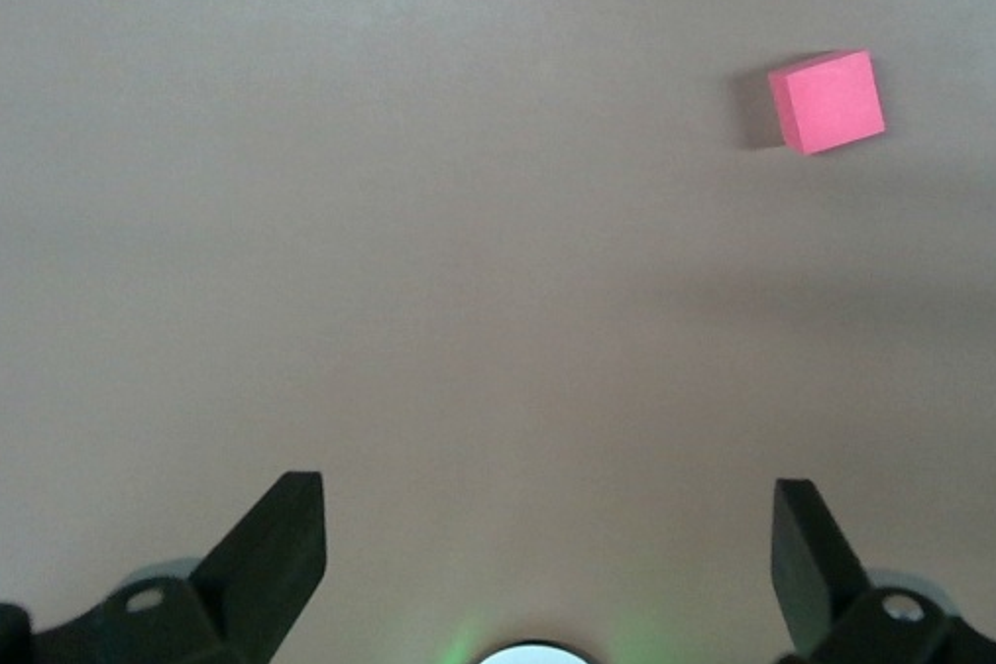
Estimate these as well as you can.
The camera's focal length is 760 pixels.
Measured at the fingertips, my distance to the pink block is 17.2 inches.
